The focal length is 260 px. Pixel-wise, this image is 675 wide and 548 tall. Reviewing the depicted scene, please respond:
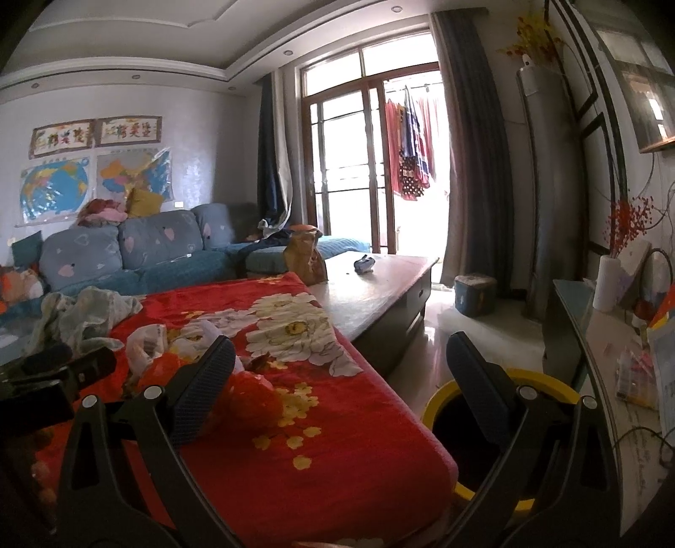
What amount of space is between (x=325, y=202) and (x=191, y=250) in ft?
5.298

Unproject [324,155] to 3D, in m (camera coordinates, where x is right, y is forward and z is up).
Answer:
(-0.151, 2.805, 1.304)

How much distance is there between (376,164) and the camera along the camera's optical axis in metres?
2.475

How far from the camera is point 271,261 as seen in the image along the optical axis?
2037mm

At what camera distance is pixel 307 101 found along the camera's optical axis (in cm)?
270.0

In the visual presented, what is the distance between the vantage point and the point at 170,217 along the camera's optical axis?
240.4 cm

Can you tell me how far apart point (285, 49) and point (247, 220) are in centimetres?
215.5

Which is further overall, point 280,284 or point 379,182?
point 379,182

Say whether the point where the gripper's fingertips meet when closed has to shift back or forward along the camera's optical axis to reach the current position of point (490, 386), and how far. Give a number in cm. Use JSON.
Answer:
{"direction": "back", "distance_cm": 6.0}

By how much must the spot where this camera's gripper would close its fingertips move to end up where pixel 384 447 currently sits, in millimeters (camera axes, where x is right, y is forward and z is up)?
(40, 61, -124)

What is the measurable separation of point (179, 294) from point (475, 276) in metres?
1.840

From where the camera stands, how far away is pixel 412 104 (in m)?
2.433

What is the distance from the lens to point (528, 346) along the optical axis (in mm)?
1143

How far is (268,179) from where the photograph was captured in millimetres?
2768

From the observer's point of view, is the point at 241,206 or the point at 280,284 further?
the point at 241,206

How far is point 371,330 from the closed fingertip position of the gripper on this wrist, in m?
0.708

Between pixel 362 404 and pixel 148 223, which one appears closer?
pixel 362 404

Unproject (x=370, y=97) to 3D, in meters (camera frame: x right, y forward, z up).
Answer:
(0.339, 2.280, 1.784)

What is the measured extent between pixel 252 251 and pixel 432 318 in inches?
63.67

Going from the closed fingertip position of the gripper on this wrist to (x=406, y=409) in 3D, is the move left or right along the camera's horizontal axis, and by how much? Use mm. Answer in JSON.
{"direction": "right", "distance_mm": 75}

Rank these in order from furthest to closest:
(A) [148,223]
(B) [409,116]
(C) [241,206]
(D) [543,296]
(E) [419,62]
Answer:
(C) [241,206], (B) [409,116], (A) [148,223], (E) [419,62], (D) [543,296]

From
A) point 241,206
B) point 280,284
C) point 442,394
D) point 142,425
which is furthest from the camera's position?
point 241,206

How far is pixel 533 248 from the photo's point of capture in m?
1.439

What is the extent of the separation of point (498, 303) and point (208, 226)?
3014mm

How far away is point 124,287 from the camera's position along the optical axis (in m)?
1.488

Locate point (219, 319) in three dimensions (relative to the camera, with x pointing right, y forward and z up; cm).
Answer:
(-24.6, 49.4, -10.6)

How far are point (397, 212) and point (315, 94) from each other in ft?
5.756
